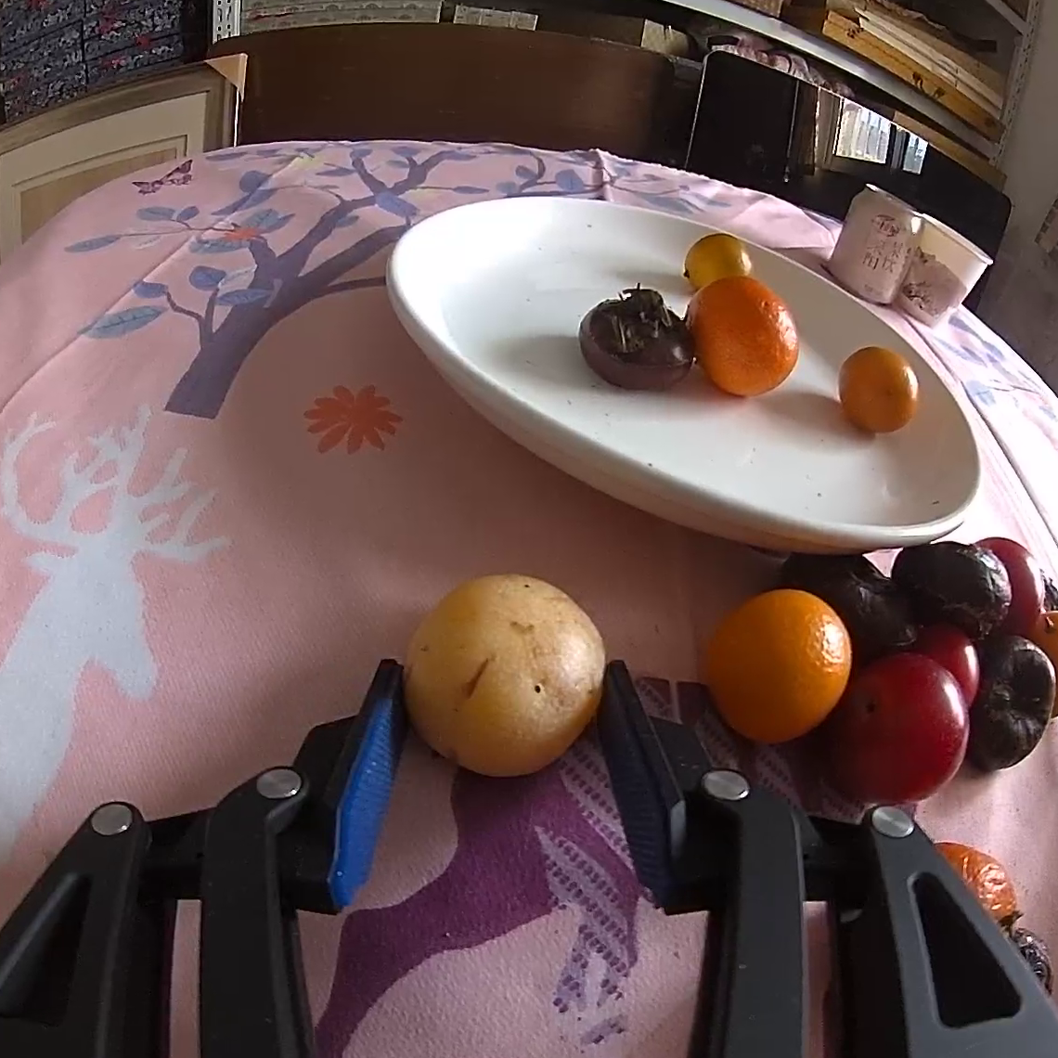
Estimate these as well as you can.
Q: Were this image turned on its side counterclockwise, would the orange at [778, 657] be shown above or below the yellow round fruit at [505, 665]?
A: above
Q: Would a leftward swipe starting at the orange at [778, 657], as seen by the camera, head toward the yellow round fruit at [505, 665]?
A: yes
